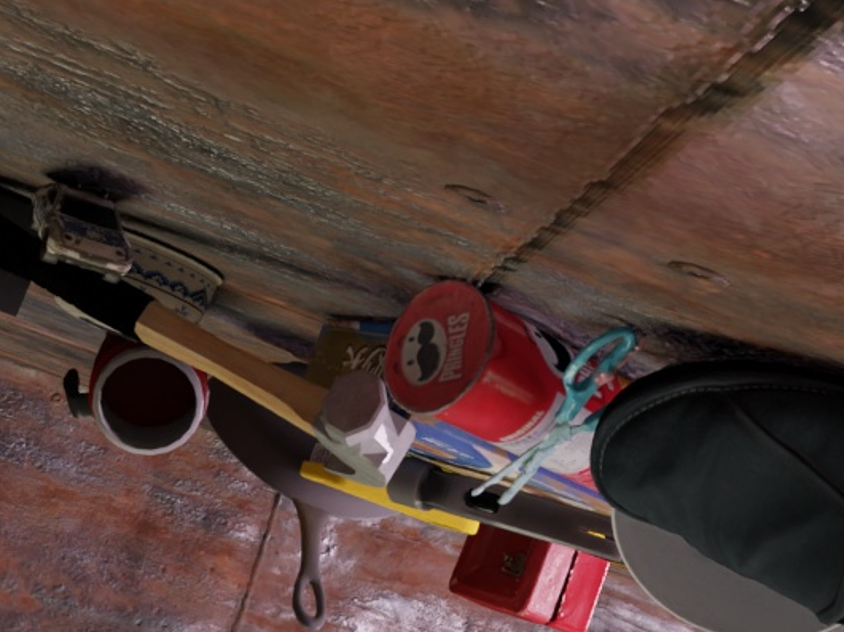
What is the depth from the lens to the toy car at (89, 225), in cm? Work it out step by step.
Edge pixels: (34, 231), (124, 231)
Actual size across the view ≈ 5.1 cm
Size in the image = 124 - 34 = 90 px
Focal length ≈ 1460 px
Distance = focal length * actual size / size in the image = 1460 * 5.1 / 90 = 82.7 cm
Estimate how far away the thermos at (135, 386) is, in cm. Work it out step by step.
Edge pixels: (69, 372), (194, 433)
Actual size across the view ≈ 10.6 cm
Size in the image = sqrt((194 - 69)^2 + (433 - 372)^2) = 139 px
Distance = focal length * actual size / size in the image = 1460 * 10.6 / 139 = 111.3 cm
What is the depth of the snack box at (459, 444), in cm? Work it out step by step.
Edge pixels: (313, 343), (595, 423)
Actual size across the view ≈ 19.9 cm
Size in the image = sqrt((595 - 313)^2 + (423 - 343)^2) = 293 px
Distance = focal length * actual size / size in the image = 1460 * 19.9 / 293 = 99.2 cm
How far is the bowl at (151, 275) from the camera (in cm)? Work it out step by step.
Edge pixels: (53, 300), (212, 303)
Actual size across the view ≈ 10.8 cm
Size in the image = sqrt((212 - 53)^2 + (303 - 300)^2) = 159 px
Distance = focal length * actual size / size in the image = 1460 * 10.8 / 159 = 99.2 cm
